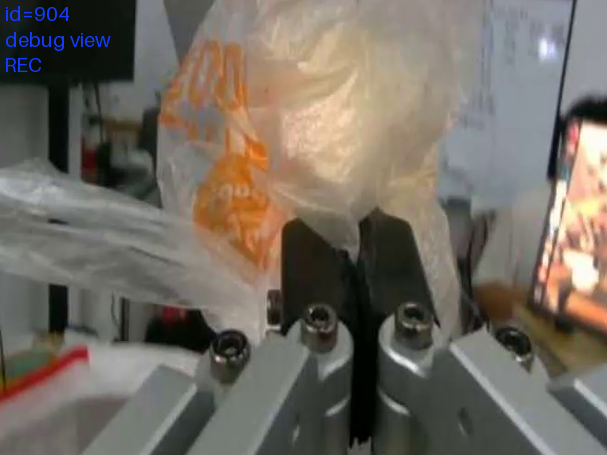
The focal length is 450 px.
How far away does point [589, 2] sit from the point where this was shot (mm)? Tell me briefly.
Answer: Depth: 2524mm.
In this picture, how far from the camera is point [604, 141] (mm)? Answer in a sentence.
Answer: Point [604, 141] sits about 1056mm away.
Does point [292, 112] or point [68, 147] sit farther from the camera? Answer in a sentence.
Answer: That would be point [68, 147].
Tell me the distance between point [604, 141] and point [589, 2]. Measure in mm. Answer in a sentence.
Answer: My estimate is 1919mm.
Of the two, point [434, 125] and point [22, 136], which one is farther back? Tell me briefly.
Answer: Point [22, 136].
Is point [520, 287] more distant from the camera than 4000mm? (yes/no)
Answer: No
